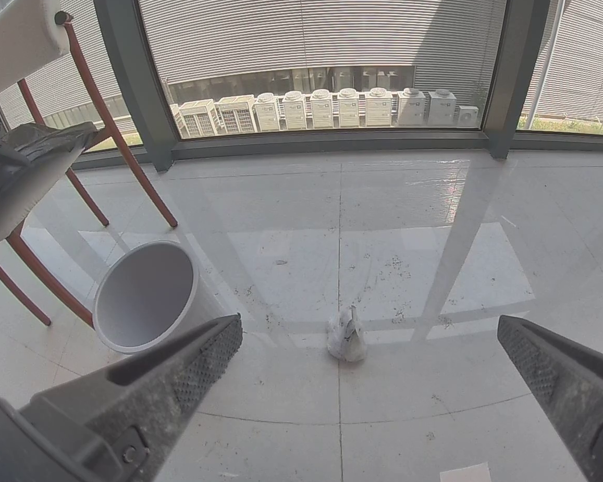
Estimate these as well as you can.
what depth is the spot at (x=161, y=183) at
110.8 centimeters.
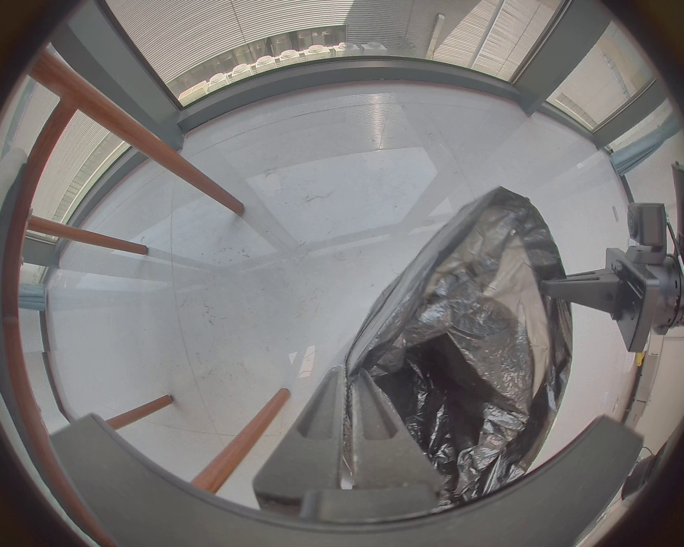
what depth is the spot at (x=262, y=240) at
37.4 centimeters.
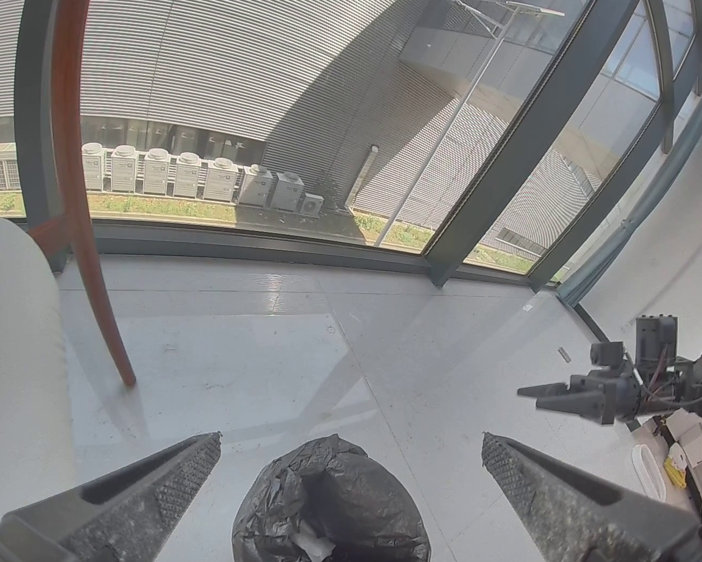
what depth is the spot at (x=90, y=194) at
55.4 centimeters.
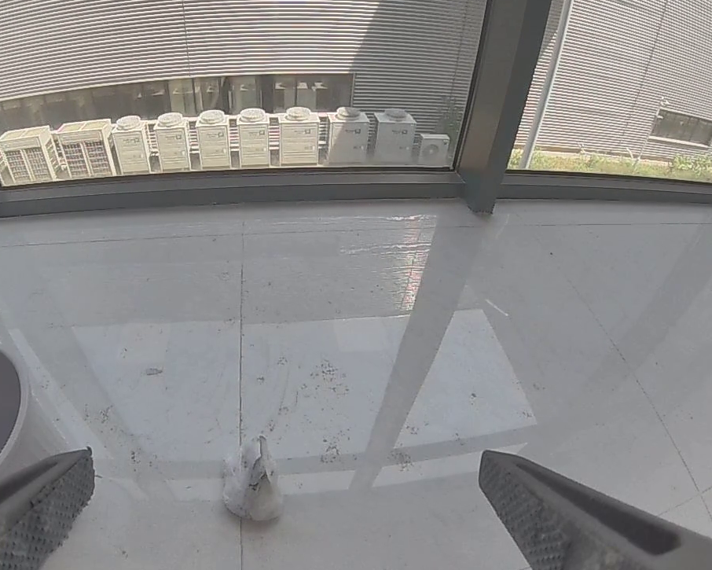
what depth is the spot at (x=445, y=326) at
81.5 centimeters.
